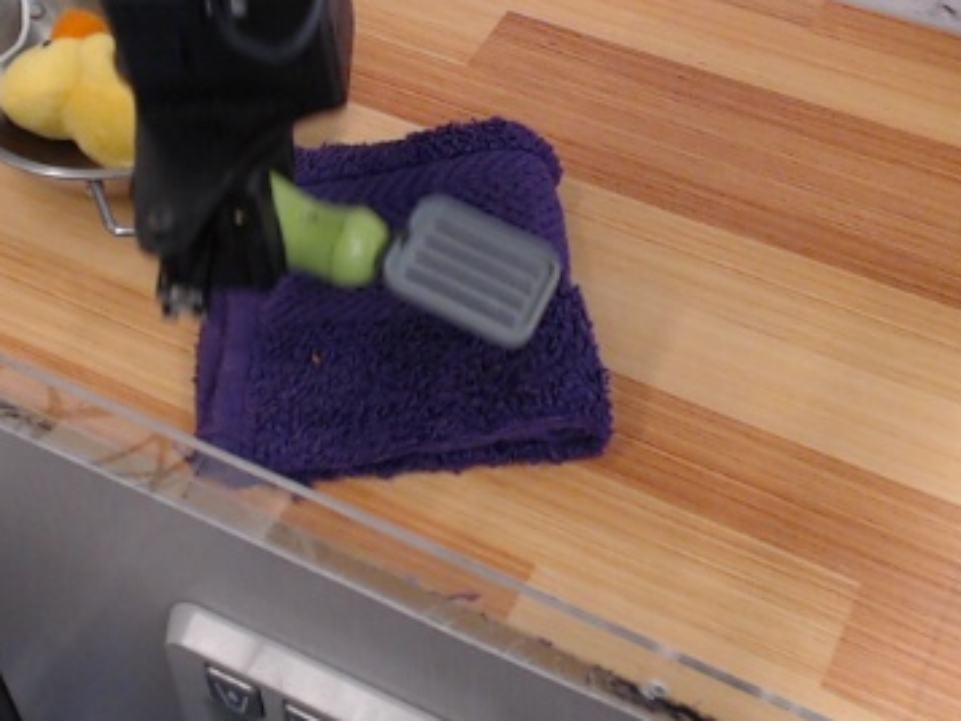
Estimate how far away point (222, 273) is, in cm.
39.6
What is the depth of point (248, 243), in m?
0.371
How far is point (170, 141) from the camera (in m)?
0.349
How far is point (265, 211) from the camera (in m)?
0.369
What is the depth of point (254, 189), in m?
0.360
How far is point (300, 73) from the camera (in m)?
0.347
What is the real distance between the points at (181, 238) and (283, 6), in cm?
5.2
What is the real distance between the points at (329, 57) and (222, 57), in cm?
2.3
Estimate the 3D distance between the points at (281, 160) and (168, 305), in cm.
7.4
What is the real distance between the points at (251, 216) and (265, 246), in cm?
1.3
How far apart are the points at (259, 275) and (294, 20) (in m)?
0.078
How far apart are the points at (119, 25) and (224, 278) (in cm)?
8.5
